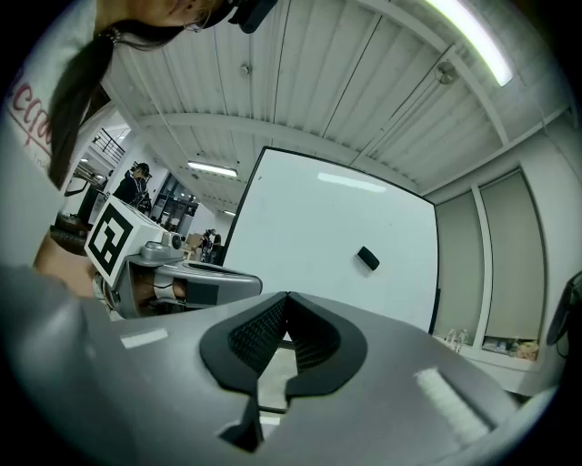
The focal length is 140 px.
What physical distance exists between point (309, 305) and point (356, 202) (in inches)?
24.58

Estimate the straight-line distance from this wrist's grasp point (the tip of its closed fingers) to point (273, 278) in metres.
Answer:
0.42

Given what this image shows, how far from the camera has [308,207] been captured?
1.915ft

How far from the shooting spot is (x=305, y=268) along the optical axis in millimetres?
521

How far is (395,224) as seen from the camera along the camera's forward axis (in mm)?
595

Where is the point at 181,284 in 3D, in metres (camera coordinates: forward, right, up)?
(0.103, -0.102, -0.050)

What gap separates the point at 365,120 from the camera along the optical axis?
4.010 ft

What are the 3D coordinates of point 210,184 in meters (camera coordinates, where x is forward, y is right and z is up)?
(3.516, -2.335, 1.348)

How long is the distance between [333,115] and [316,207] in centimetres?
149.1

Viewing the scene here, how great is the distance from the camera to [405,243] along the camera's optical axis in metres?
0.57

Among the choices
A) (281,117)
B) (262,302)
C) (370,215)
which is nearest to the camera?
(262,302)

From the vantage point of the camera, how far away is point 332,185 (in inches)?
24.40

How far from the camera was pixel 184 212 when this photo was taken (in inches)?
141.64

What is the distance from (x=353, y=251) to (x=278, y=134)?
179.2 centimetres

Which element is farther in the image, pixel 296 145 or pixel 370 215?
pixel 296 145

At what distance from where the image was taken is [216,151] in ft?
7.89

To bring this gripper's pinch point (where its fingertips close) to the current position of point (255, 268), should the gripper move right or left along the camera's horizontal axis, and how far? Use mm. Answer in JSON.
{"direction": "left", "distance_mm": 129}

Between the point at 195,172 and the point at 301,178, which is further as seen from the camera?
the point at 195,172

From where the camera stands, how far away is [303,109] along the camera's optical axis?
4.334ft

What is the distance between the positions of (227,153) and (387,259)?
3066 mm

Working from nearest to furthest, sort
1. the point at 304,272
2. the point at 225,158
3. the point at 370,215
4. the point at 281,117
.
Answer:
the point at 304,272 < the point at 370,215 < the point at 281,117 < the point at 225,158

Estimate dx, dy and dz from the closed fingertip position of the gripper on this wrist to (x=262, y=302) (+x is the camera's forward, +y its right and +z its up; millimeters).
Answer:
(-16, -14, 2)

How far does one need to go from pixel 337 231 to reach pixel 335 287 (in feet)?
0.75

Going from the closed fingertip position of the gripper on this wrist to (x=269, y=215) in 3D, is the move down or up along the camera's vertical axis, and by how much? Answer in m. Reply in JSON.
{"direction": "up", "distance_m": 0.119}

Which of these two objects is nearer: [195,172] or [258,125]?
[258,125]

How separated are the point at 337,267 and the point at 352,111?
168.5 cm

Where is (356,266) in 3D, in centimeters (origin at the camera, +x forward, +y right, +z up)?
(53.6, 27.0, -14.8)
